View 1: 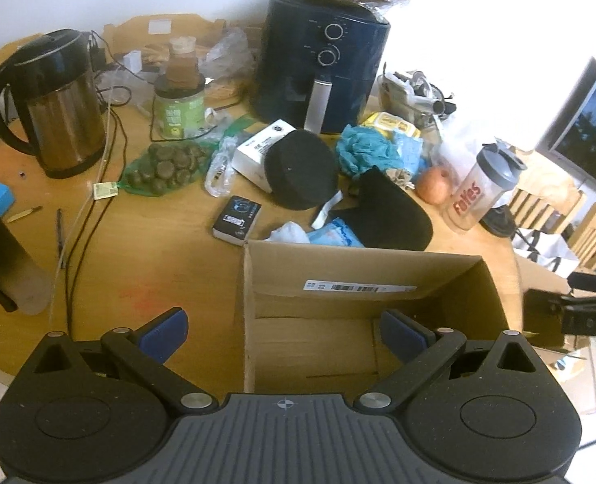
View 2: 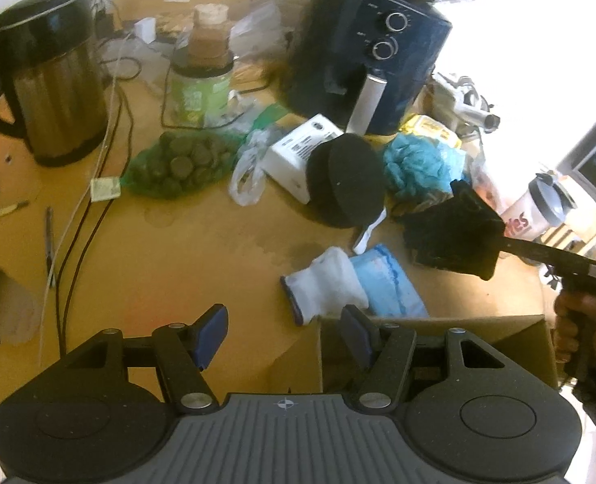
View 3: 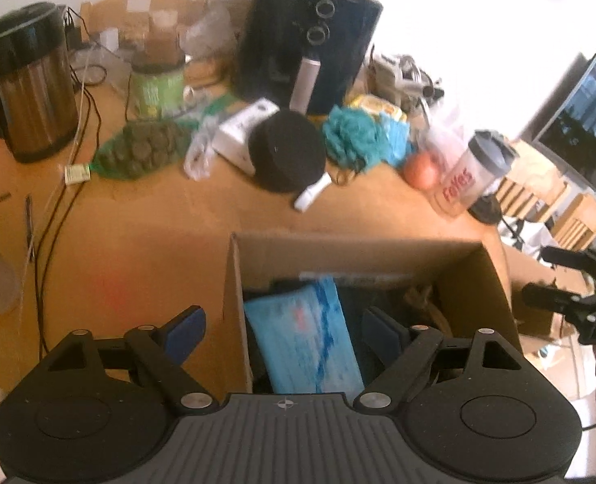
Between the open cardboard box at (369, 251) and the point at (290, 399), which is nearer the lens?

The point at (290, 399)

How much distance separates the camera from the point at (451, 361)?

8.6 centimeters

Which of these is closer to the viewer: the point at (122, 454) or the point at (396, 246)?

The point at (122, 454)

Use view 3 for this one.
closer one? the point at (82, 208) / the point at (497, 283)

The point at (497, 283)

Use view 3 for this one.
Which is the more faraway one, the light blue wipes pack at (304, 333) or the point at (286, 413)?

The light blue wipes pack at (304, 333)

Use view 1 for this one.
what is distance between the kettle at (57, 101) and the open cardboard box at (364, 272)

52.7 centimeters

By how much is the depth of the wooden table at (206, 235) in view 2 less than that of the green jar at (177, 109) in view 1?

11.1 centimeters

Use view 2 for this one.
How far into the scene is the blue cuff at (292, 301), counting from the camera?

33.8 centimeters

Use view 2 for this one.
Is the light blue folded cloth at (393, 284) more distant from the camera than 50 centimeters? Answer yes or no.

No

